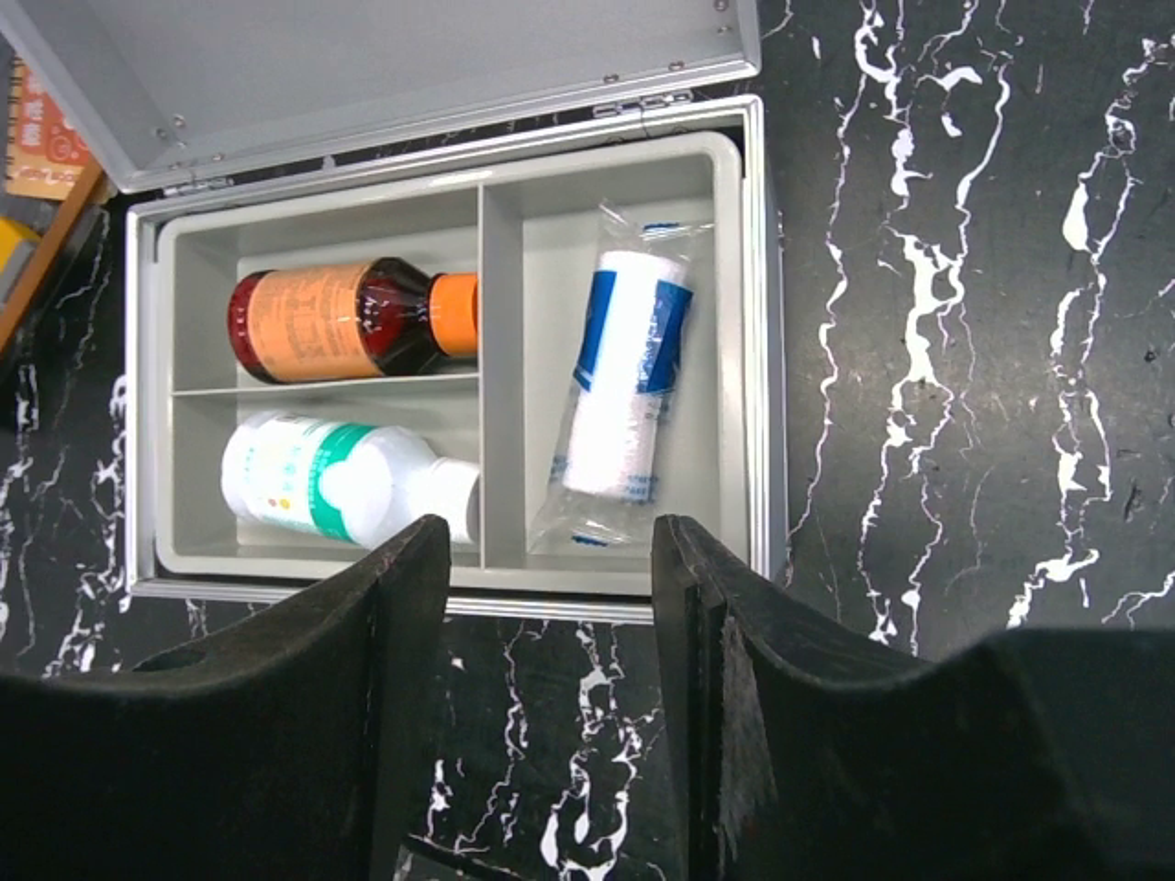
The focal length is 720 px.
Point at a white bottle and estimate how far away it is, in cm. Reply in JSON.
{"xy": [349, 481], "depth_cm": 24.8}
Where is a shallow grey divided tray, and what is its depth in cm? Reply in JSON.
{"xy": [520, 221], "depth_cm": 27.1}
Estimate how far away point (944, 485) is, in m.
0.299
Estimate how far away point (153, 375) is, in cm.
29.0
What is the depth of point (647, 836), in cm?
33.6
